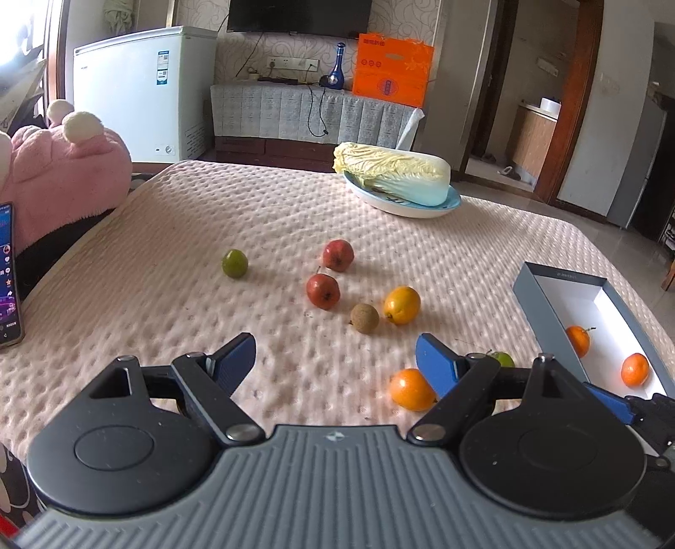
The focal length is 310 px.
### Compared with the point at (578, 207), is the orange at pixel (411, 389) closer to the camera?
A. No
B. Yes
B. Yes

### Of the two, the point at (212, 146) and the point at (355, 367), which one is farther back?
A. the point at (355, 367)
B. the point at (212, 146)
B. the point at (212, 146)

### Which is at less depth: the point at (217, 338) or the point at (196, 283)?
A. the point at (196, 283)
B. the point at (217, 338)
B. the point at (217, 338)

### Say the depth of the point at (407, 273).
A. 51.3 in
B. 14.0 in
C. 26.8 in
D. 98.1 in
B. 14.0 in

